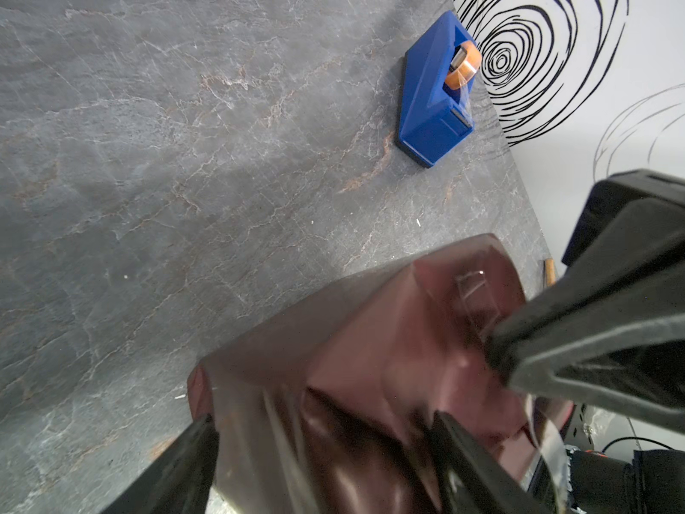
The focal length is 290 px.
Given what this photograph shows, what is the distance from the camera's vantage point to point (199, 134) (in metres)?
0.20

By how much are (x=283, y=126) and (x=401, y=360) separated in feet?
0.72

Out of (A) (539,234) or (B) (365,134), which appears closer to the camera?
(B) (365,134)

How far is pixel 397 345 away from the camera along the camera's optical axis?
0.10 meters

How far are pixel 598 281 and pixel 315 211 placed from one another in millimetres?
190

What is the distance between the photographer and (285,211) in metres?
0.23

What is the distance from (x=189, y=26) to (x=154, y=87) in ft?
0.21

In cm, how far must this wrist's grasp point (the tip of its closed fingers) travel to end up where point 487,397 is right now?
6.2

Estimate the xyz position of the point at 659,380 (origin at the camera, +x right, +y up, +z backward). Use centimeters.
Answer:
(11.1, -4.0, -10.7)

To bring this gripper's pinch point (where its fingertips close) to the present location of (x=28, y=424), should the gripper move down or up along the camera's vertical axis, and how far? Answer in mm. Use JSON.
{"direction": "down", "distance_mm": 21}

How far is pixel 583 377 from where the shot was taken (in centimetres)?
10.4

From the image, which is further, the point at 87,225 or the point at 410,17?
the point at 410,17

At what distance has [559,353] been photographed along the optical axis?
0.09m

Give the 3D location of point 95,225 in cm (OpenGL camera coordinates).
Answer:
(-14.0, 1.7, -15.4)

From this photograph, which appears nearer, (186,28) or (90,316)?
(90,316)

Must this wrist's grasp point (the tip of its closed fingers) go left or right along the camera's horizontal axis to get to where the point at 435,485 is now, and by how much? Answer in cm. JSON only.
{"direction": "right", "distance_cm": 3.4}

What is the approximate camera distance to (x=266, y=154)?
0.762 feet

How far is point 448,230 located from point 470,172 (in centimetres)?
12.4

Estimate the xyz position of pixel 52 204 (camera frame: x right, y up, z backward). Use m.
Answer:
(-0.156, 0.027, -0.145)

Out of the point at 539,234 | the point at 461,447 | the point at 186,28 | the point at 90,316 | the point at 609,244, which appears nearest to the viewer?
the point at 461,447

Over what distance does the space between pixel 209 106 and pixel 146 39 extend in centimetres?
5.5

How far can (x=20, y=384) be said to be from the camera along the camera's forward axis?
0.12 metres

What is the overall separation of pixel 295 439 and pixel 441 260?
0.08 m

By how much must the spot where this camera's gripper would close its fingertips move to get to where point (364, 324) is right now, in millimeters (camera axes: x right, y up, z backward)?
(13, 31, 0)

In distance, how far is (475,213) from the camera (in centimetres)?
42.0

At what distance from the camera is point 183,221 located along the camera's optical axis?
7.19 inches

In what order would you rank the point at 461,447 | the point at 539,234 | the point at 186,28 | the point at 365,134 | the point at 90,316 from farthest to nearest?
the point at 539,234, the point at 365,134, the point at 186,28, the point at 90,316, the point at 461,447
